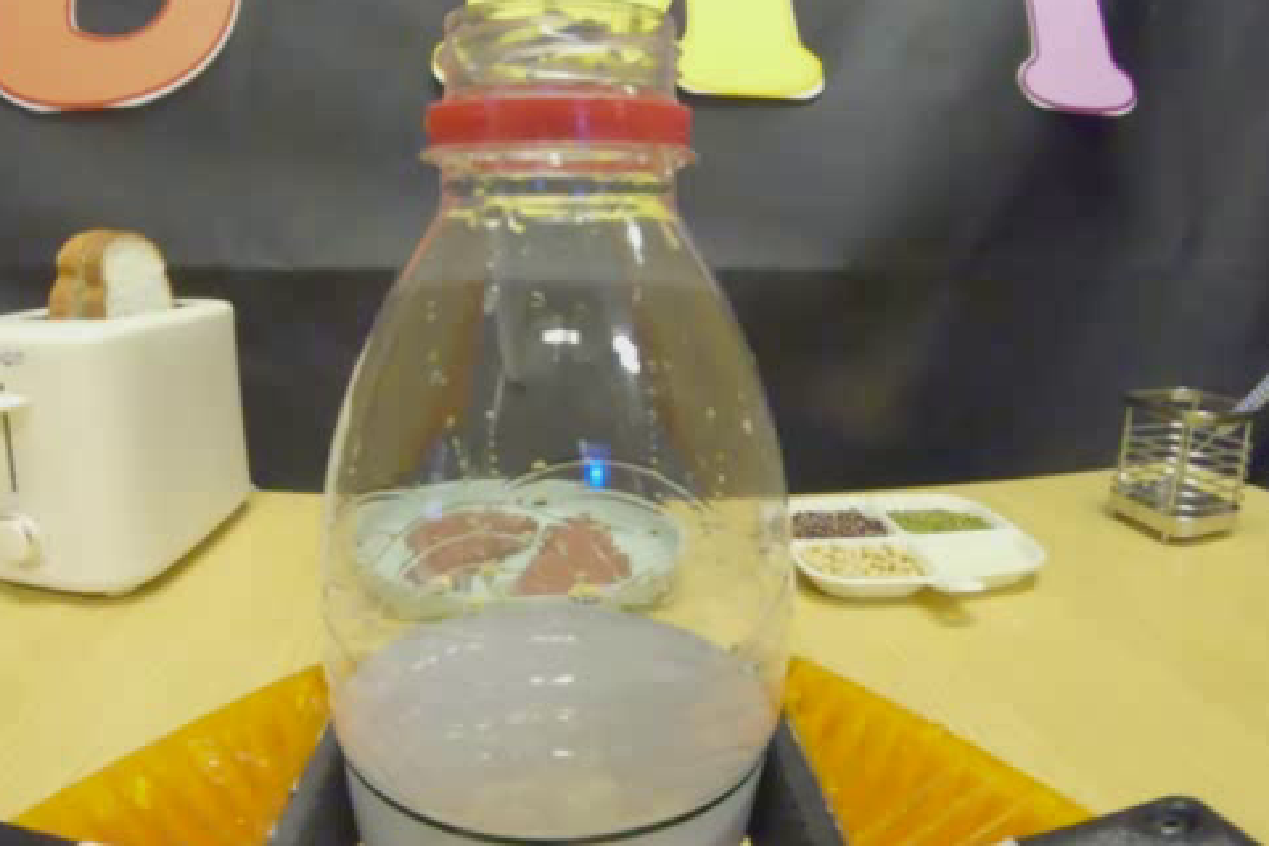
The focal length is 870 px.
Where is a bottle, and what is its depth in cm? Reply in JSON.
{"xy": [556, 463], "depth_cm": 9.2}
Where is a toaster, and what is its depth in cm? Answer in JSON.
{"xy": [85, 403], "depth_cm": 37.2}
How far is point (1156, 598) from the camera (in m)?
0.364
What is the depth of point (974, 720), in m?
0.276
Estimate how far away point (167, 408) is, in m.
0.437
